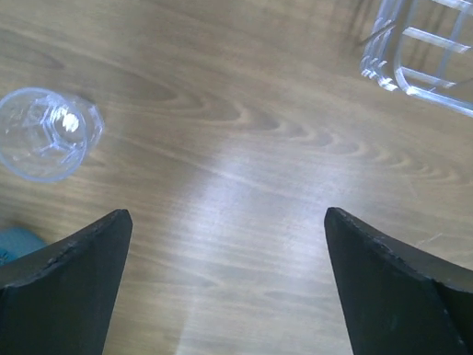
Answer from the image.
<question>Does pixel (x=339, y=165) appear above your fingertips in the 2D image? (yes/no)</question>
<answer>yes</answer>
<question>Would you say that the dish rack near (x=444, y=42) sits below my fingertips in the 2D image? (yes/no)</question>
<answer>no</answer>
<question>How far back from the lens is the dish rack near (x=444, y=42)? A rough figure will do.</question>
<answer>around 12 inches</answer>
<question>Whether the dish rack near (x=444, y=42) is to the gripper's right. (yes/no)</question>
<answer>yes</answer>
